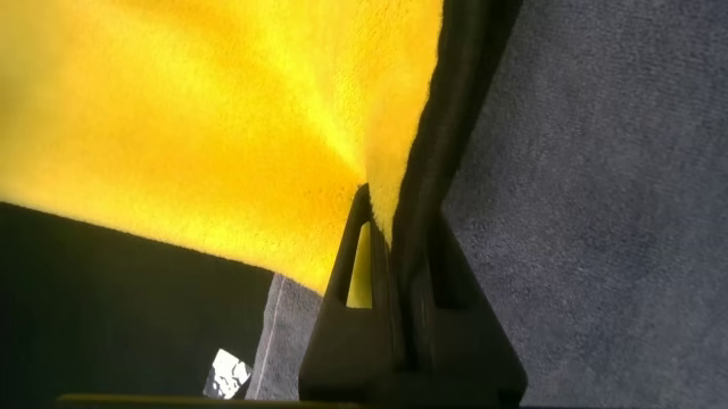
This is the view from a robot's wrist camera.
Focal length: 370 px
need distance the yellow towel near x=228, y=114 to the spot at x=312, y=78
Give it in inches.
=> 1.6 inches
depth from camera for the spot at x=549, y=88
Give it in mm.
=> 145 millimetres
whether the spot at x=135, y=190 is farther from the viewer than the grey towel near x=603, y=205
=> Yes
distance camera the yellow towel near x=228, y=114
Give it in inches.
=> 6.2 inches
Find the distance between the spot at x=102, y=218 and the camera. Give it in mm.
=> 176 millimetres
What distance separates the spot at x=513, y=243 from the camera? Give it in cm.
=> 15.3 centimetres
